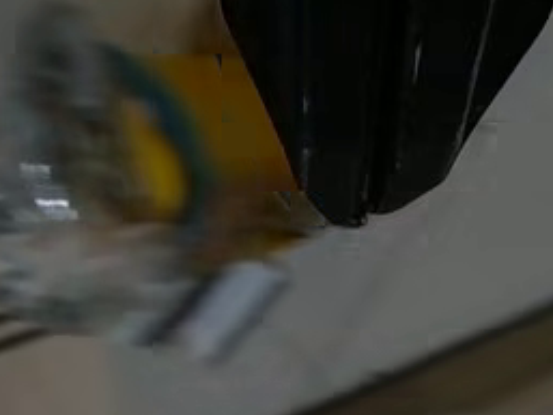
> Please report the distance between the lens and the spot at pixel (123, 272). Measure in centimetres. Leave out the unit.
71
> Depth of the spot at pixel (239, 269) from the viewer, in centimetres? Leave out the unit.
92
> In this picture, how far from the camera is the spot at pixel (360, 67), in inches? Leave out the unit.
3
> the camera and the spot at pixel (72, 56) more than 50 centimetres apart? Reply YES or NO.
YES
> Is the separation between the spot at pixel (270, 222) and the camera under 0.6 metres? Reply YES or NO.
NO
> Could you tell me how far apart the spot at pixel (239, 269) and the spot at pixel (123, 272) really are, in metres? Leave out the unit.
0.24
